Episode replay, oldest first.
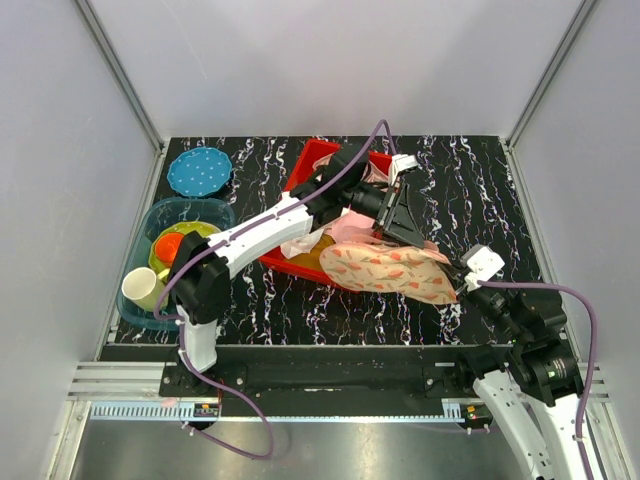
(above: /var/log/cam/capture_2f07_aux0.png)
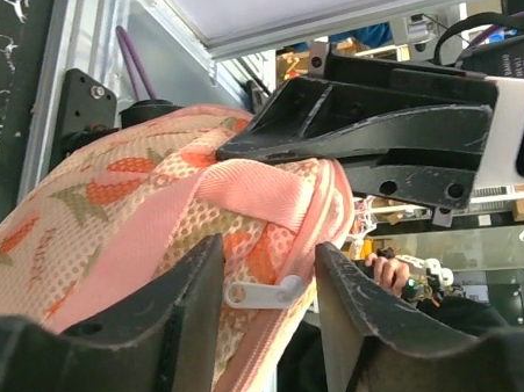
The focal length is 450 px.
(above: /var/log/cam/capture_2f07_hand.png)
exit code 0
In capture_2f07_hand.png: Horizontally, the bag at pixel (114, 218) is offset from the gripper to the left.
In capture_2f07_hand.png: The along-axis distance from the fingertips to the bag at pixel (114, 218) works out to 0.9 cm.
